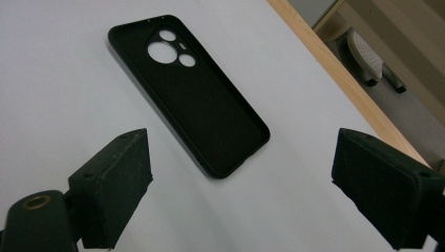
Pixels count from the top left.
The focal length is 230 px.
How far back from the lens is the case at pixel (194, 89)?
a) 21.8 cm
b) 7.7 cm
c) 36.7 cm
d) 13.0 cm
a)
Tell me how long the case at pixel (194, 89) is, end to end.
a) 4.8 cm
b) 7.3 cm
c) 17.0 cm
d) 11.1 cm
c)
